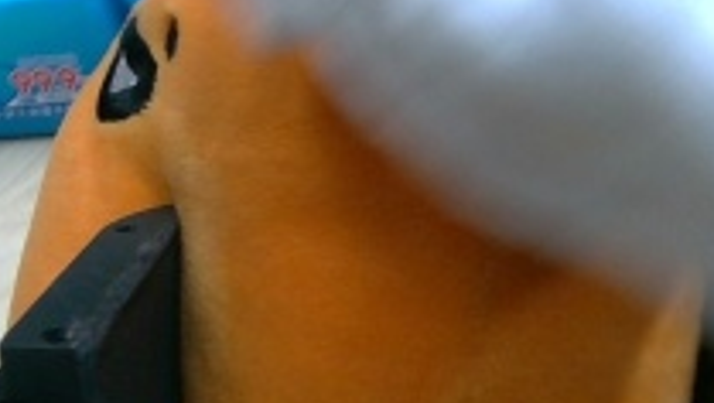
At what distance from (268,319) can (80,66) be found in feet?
0.63

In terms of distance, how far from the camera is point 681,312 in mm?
77

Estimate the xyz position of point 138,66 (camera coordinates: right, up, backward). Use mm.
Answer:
(-26, 16, -90)

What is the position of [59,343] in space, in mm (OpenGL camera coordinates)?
(-27, -13, -67)

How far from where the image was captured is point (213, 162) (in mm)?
79

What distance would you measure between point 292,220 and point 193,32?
24 mm

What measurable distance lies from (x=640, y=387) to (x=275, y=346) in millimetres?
38

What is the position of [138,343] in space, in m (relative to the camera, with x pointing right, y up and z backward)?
(-0.022, -0.014, -0.073)

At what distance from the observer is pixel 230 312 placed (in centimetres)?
7.8

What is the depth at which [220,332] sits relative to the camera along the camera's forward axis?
0.08 meters

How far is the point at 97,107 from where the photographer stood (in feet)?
0.32

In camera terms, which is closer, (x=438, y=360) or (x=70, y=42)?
(x=438, y=360)

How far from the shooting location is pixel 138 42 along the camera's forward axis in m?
0.09

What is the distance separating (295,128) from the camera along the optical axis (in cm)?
7.4

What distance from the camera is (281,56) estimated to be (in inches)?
2.89

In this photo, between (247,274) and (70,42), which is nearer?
(247,274)

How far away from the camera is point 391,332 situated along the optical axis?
0.244 ft

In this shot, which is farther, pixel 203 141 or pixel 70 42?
pixel 70 42

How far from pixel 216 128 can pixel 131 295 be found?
0.02 metres
